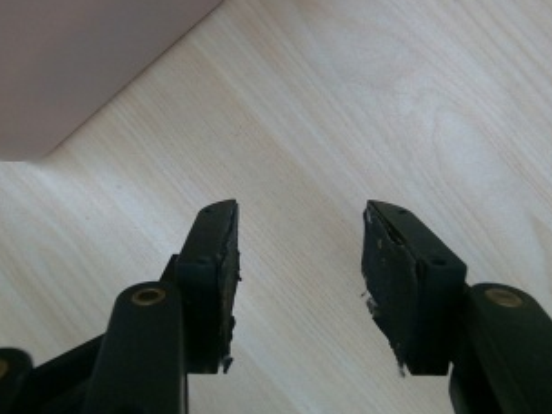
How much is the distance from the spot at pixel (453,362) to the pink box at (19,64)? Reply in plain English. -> Straight-line distance, the spot at pixel (453,362) to the pink box at (19,64): 145 millimeters.
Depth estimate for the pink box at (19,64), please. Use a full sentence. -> The range from the camera to the pink box at (19,64) is 123 millimeters.
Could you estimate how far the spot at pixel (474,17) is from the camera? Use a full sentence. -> The spot at pixel (474,17) appears at a camera distance of 191 millimeters.
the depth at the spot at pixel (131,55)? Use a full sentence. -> In this image, the depth of the spot at pixel (131,55) is roughly 168 millimeters.
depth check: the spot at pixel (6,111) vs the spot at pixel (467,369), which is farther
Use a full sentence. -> Comparing the spot at pixel (6,111) with the spot at pixel (467,369), the object at greater depth is the spot at pixel (6,111).
